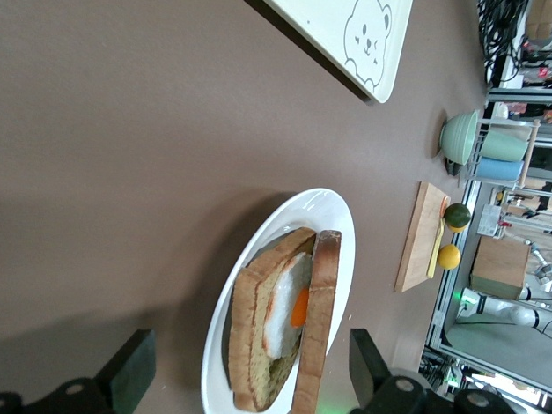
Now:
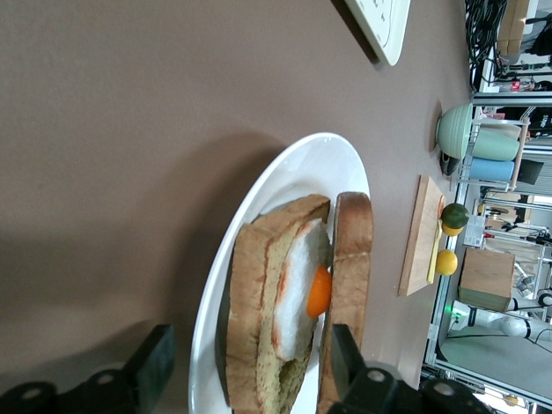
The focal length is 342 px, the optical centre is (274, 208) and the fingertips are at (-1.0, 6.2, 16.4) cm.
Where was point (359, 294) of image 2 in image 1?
[325, 317]
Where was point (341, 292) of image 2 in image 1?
[312, 315]
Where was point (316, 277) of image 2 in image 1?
[298, 298]
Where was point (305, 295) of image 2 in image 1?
[289, 312]
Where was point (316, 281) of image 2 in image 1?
[298, 301]
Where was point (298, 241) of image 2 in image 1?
[284, 275]
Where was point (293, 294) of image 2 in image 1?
[279, 313]
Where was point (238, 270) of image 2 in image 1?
[236, 300]
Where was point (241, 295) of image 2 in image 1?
[239, 317]
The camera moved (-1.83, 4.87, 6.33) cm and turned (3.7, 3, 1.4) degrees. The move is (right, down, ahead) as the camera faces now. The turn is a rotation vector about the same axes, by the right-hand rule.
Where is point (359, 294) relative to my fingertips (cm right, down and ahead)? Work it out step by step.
In image 1: (325, 317)
Lens distortion: small
Without the rotation = (325, 317) rotated by (-3.7, -3, -1.4) degrees = (311, 340)
Shift in x = 311 − 359 = -48 px
Pixels from centre = 311 − 274 = 37 px
Depth = (focal length × move right − pixels from centre × move ahead) / shift = (342 × (-1.83) − 37 × 6.33) / (-48) = (-625.86 − 234.21) / (-48) = -860.07 / (-48) = 17.9 cm
Right of the camera = (x − centre x) × depth / focal length = (359 − 274) × 17.9 / 342 = 4.4 cm
Down from the camera = (y − centre y) × depth / focal length = (294 − 208) × 17.9 / 342 = 4.5 cm
From the fingertips = (right, down, depth) − fingertips = (4.4, 4.5, 17.9) − (-1.0, 6.2, 16.4) = (5.4, -1.7, 1.5) cm
Is that point where the fingertips would close? no
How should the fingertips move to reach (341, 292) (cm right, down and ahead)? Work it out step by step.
In image 1: (312, 315)
Lens distortion: small
Without the rotation = (312, 315) rotated by (-3.7, -3, -1.4) degrees = (298, 338)
Shift in y = 338 − 292 = 46 px
Pixels from centre = 338 − 208 = 130 px
Depth = (focal length × move down − pixels from centre × move ahead) / shift = (342 × 4.87 − 130 × 6.33) / 46 = (1665.54 − 822.9) / 46 = 842.64 / 46 = 18.3 cm
Right of the camera = (x − centre x) × depth / focal length = (341 − 274) × 18.3 / 342 = 3.6 cm
Down from the camera = (y − centre y) × depth / focal length = (292 − 208) × 18.3 / 342 = 4.5 cm
From the fingertips = (right, down, depth) − fingertips = (3.6, 4.5, 18.3) − (-1.0, 6.2, 16.4) = (4.6, -1.7, 1.9) cm
Is that point where the fingertips would close? no
